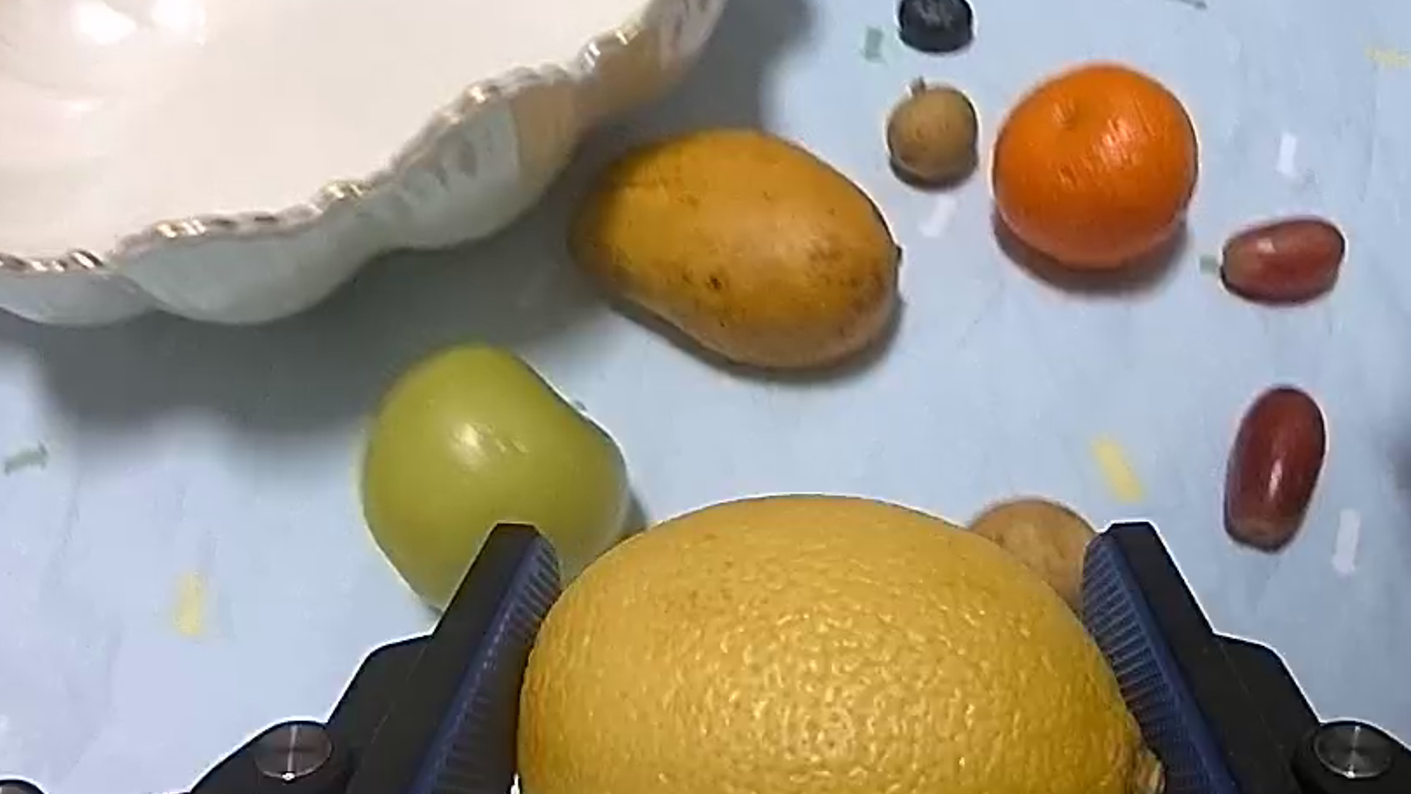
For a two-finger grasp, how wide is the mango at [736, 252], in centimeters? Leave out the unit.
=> 4.8
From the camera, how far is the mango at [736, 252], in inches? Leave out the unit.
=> 8.3
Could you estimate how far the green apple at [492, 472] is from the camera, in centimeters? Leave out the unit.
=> 16.8
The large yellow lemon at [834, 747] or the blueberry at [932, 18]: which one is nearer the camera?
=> large yellow lemon
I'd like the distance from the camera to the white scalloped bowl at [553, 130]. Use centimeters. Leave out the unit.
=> 20.7
